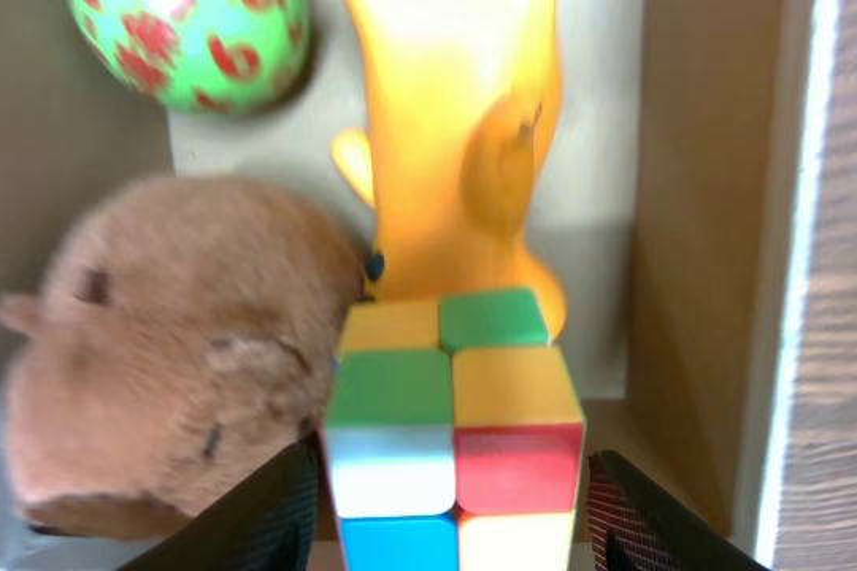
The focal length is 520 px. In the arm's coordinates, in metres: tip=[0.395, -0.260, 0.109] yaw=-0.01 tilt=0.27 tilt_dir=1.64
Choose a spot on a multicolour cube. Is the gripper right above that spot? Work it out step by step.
Multicolour cube: pixel (456, 422)
Where the gripper would land: (450, 469)
Error right in the picture ≈ 0.001 m
Error up in the picture ≈ 0.010 m
Picture right, in the arm's axes = (cos(yaw), sin(yaw)) = (cos(-0.01), sin(-0.01)) = (1.000, -0.010)
Picture up, in the arm's axes = (-sin(yaw), cos(yaw)) = (0.010, 1.000)
Move = error right * picture right + error up * picture up = 0.001 * (1.000, -0.010) + 0.010 * (0.010, 1.000) = (0.001, 0.010) m
New position = tip + move = (0.395, -0.260) + (0.001, 0.010) = (0.396, -0.250) m
Distance to move = sqrt(0.001^2 + 0.010^2) = 0.010 m
Lined up (within 0.02 m)? 0.010 < 0.02, so yes
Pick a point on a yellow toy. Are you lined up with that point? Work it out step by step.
Yellow toy: pixel (441, 167)
Where the gripper would land: (450, 469)
Error right in the picture ≈ -0.006 m
Error up in the picture ≈ 0.057 m
Picture right, in the arm's axes = (cos(yaw), sin(yaw)) = (cos(-0.01), sin(-0.01)) = (1.000, -0.010)
Picture up, in the arm's axes = (-sin(yaw), cos(yaw)) = (0.010, 1.000)
Move = error right * picture right + error up * picture up = -0.006 * (1.000, -0.010) + 0.057 * (0.010, 1.000) = (-0.005, 0.057) m
New position = tip + move = (0.395, -0.260) + (-0.005, 0.057) = (0.390, -0.203) m
Distance to move = sqrt((-0.005)^2 + 0.057^2) = 0.057 m
Lined up (within 0.02 m)? 0.057 >= 0.02, so no
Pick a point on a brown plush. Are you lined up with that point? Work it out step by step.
Brown plush: pixel (170, 373)
Where the gripper would land: (450, 469)
Error right in the picture ≈ -0.063 m
Error up in the picture ≈ 0.011 m
Picture right, in the arm's axes = (cos(yaw), sin(yaw)) = (cos(-0.01), sin(-0.01)) = (1.000, -0.010)
Picture up, in the arm's axes = (-sin(yaw), cos(yaw)) = (0.010, 1.000)
Move = error right * picture right + error up * picture up = -0.063 * (1.000, -0.010) + 0.011 * (0.010, 1.000) = (-0.063, 0.012) m
New position = tip + move = (0.395, -0.260) + (-0.063, 0.012) = (0.332, -0.248) m
Distance to move = sqrt((-0.063)^2 + 0.012^2) = 0.064 m
Lined up (within 0.02 m)? 0.064 >= 0.02, so no
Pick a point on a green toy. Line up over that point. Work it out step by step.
Green toy: pixel (208, 54)
Where the gripper would land: (450, 469)
Error right in the picture ≈ -0.070 m
Error up in the picture ≈ 0.087 m
Picture right, in the arm's axes = (cos(yaw), sin(yaw)) = (cos(-0.01), sin(-0.01)) = (1.000, -0.010)
Picture up, in the arm's axes = (-sin(yaw), cos(yaw)) = (0.010, 1.000)
Move = error right * picture right + error up * picture up = -0.070 * (1.000, -0.010) + 0.087 * (0.010, 1.000) = (-0.069, 0.088) m
New position = tip + move = (0.395, -0.260) + (-0.069, 0.088) = (0.326, -0.172) m
Distance to move = sqrt((-0.069)^2 + 0.088^2) = 0.112 m
Lined up already (within 0.02 m)? 0.112 >= 0.02, so no
